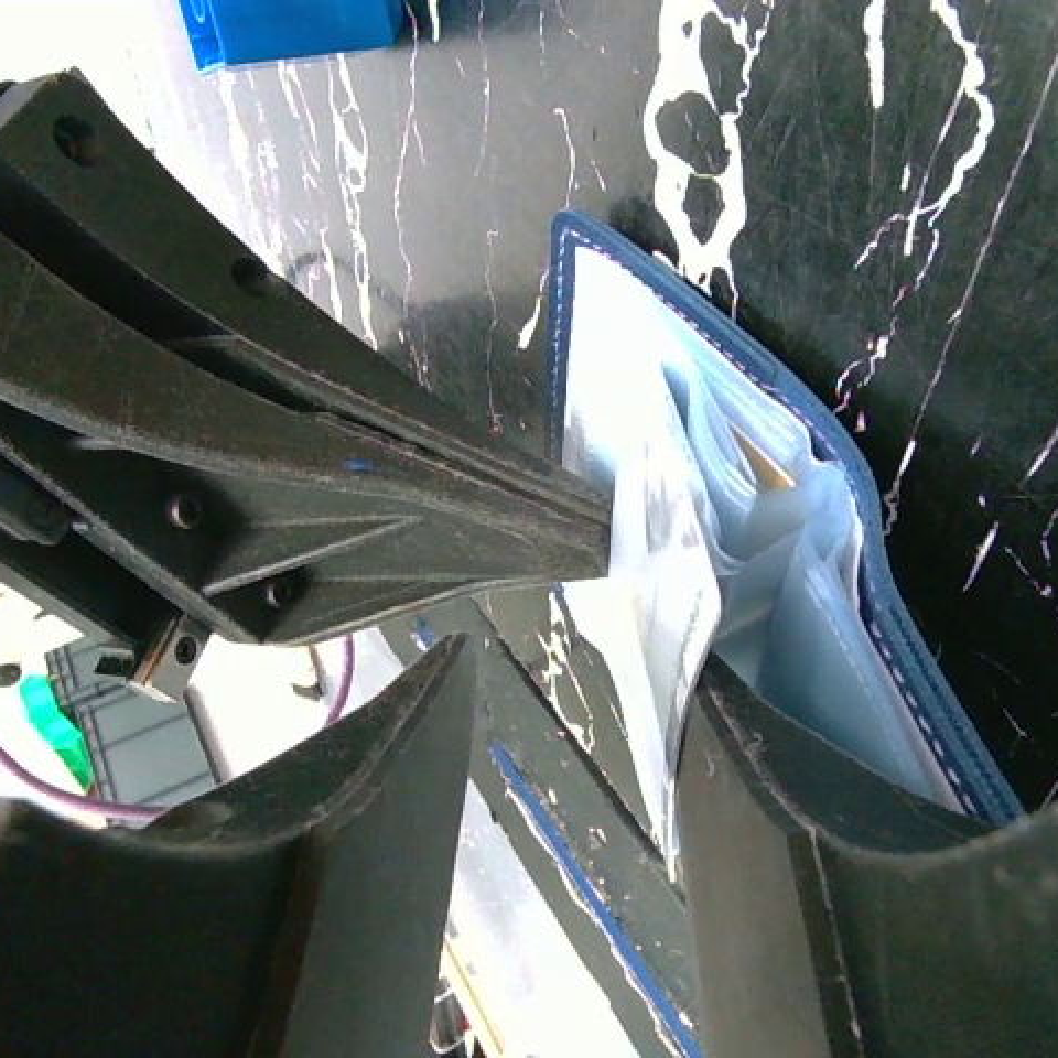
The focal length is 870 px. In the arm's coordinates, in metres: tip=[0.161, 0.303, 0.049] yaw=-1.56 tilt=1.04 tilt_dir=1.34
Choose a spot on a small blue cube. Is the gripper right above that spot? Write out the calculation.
Small blue cube: at (230, 31)
Where the gripper would land: (630, 625)
Gap right in the picture: about -0.119 m
Gap up in the picture: about 0.082 m
Picture right, in the arm's axes = (cos(yaw), sin(yaw)) = (cos(-1.56), sin(-1.56)) = (0.011, -1.000)
Picture up, in the arm's axes = (-sin(yaw), cos(yaw)) = (1.000, 0.011)
Move = gap right * picture right + gap up * picture up = -0.119 * (0.011, -1.000) + 0.082 * (1.000, 0.011) = (0.081, 0.120) m
Goal = tip + move = (0.161, 0.303) + (0.081, 0.120) = (0.242, 0.423) m
Distance to move = sqrt(0.081^2 + 0.120^2) = 0.145 m
Lined up (within 0.02 m)? 0.145 >= 0.02, so no
